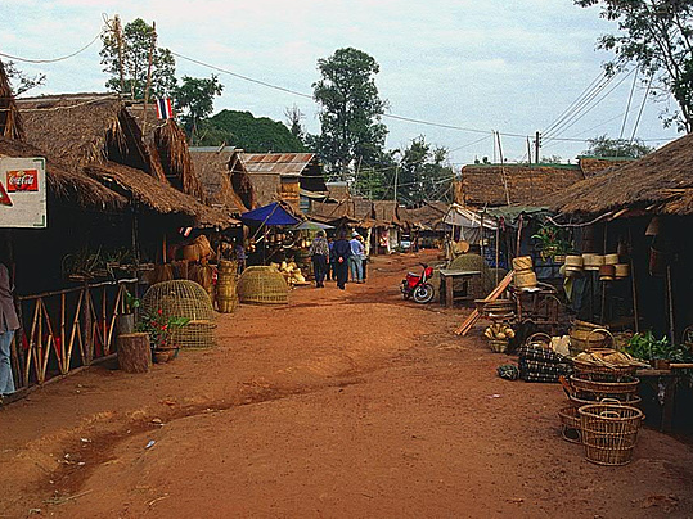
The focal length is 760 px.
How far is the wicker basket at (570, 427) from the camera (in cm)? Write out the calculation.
Opposite edges: (567, 405), (572, 443)
Physical span ~ 37.7 cm
Span in pixels = sqrt((572 - 567)**2 + (443 - 405)**2) = 38 px
Distance = focal length * physical span / span in pixels = 760 * 37.7 / 38 = 754.0 cm
